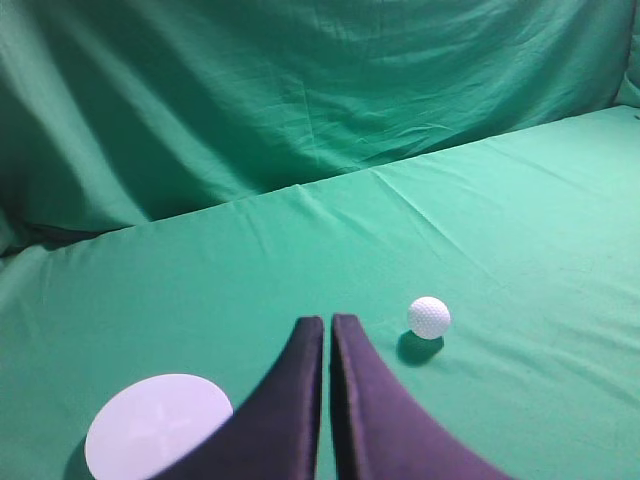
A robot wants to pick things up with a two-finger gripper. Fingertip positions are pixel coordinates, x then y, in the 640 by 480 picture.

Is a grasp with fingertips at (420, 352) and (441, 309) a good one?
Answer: Yes

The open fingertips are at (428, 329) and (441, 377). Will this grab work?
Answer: No

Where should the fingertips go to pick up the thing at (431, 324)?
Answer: [[402, 321], [455, 337]]

